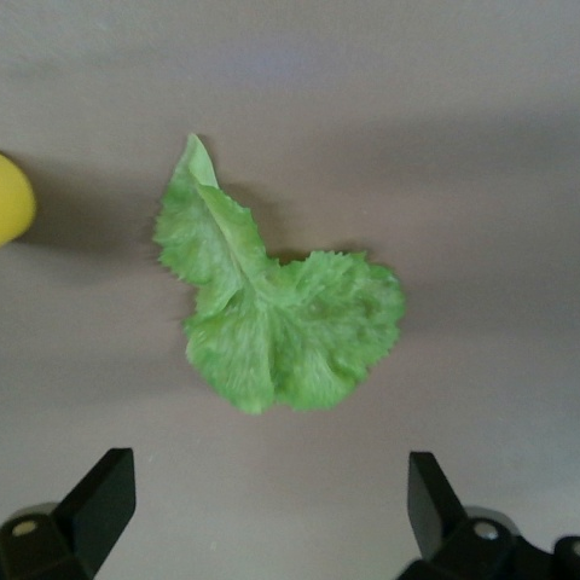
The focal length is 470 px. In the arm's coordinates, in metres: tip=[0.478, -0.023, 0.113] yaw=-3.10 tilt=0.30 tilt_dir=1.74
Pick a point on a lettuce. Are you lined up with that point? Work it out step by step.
Lettuce: at (279, 328)
Spot straight below the gripper: (277, 322)
Gap right in the picture: about 0.001 m
Gap up in the picture: about -0.004 m
Picture right, in the arm's axes = (cos(yaw), sin(yaw)) = (cos(-3.10), sin(-3.10)) = (-0.999, -0.042)
Picture up, in the arm's axes = (-sin(yaw), cos(yaw)) = (0.042, -0.999)
Move = gap right * picture right + gap up * picture up = 0.001 * (-0.999, -0.042) + (-0.004) * (0.042, -0.999) = (-0.001, 0.004) m
Target = tip + move = (0.478, -0.023) + (-0.001, 0.004) = (0.477, -0.019) m
Distance to move = sqrt((-0.001)^2 + 0.004^2) = 0.004 m
Lined up (within 0.02 m)? 0.004 < 0.02, so yes
